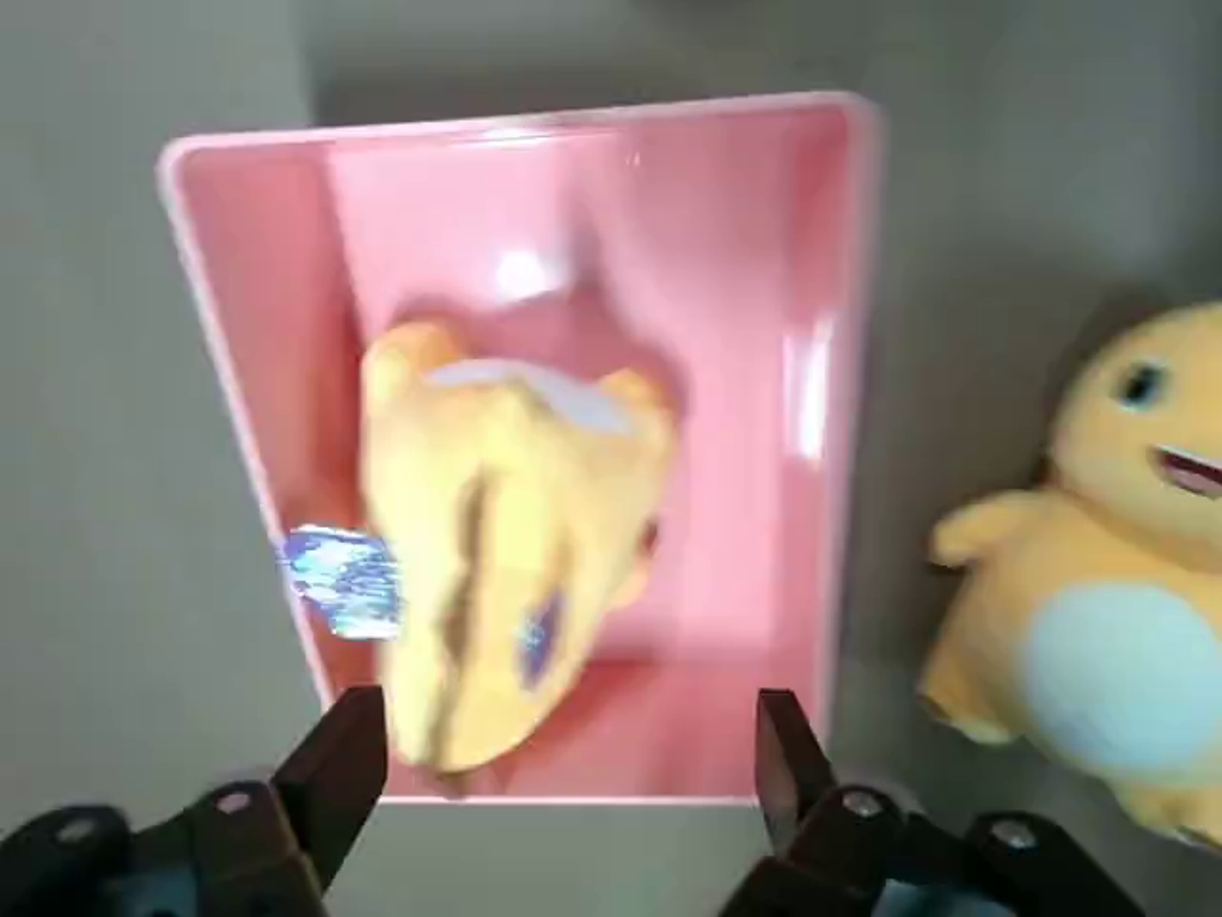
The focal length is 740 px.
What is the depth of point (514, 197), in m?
0.347
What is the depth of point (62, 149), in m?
0.350
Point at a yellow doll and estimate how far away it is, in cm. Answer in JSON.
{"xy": [516, 476], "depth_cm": 28.3}
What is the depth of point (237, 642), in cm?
47.5
